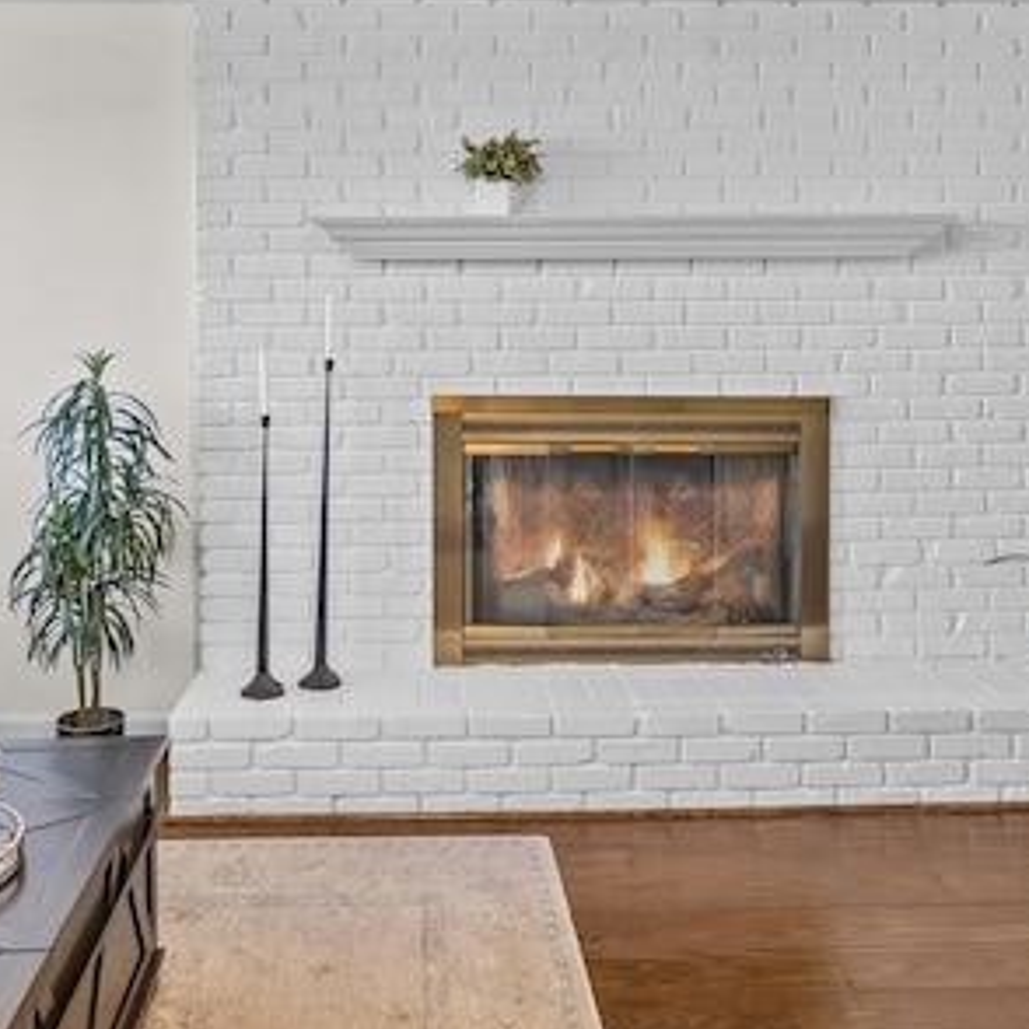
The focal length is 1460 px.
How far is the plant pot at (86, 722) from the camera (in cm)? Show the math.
Endpoints: (55, 723), (126, 721)
Real size ≈ 18.9 cm
Apparent size = √((126 - 55)² + (723 - 721)²) = 71 px
Distance from the camera = focal length × real size / apparent size = 1460 × 18.9 / 71 = 388.6 cm
